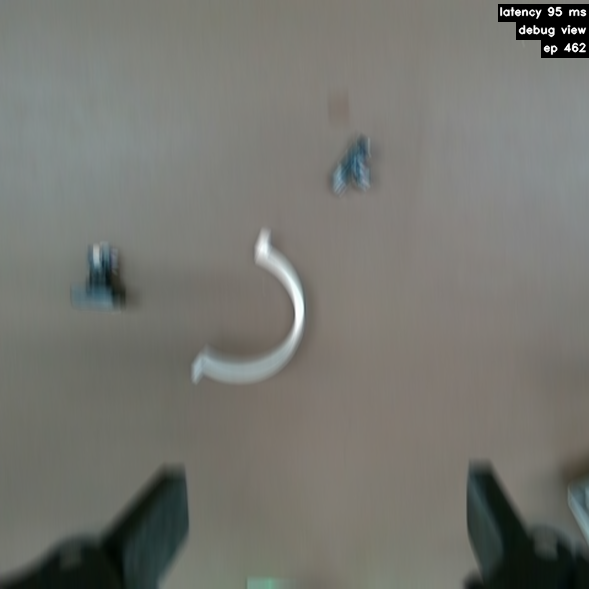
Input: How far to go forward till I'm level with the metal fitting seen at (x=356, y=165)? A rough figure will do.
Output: About 385 mm
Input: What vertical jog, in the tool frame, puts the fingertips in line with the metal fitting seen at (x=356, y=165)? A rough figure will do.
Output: 180 mm up
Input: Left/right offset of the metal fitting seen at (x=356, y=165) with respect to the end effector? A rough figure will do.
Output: 6 mm right
